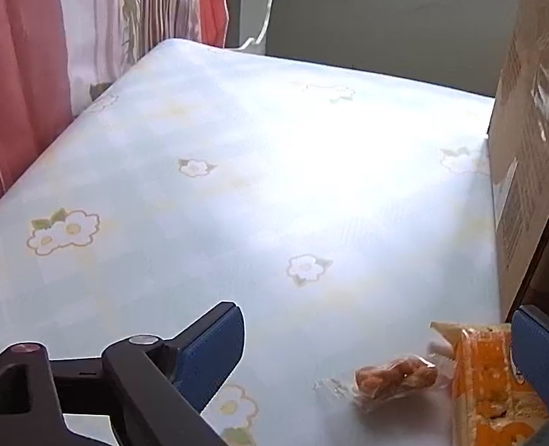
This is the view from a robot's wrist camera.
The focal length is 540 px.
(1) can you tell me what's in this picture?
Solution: a gripper with dark jaws is over a table with a pale flowered cloth, with a couple of packaged snacks and a cardboard box on the right side.
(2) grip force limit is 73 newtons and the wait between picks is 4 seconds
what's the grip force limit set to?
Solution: 73 newtons
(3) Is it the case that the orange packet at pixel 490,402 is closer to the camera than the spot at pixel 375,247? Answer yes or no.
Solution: Yes.
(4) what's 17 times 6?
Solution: it's 102
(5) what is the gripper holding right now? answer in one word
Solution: nothing
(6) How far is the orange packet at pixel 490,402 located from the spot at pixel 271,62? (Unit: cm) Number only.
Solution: 37
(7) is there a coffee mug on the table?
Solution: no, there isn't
